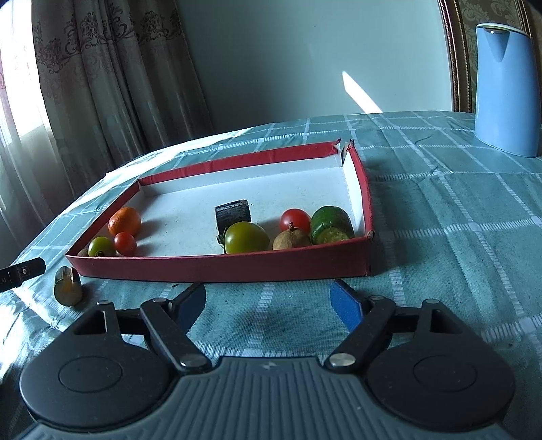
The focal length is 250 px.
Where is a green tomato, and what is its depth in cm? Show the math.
Position in the image: (243, 237)
Opposite edges: (224, 238), (267, 235)
Apparent span = √((267 − 224)² + (238 − 235)²) = 43 px
Actual span ≈ 3.3 cm
Depth = focal length × actual span / apparent span = 250 × 3.3 / 43 = 19.2 cm
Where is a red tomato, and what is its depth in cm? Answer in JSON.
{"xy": [125, 243], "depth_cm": 23.9}
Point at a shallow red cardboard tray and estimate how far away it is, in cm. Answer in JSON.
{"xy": [288, 165], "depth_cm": 31.9}
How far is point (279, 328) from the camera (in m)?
0.15
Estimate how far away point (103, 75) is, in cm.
69.2
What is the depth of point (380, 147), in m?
0.35
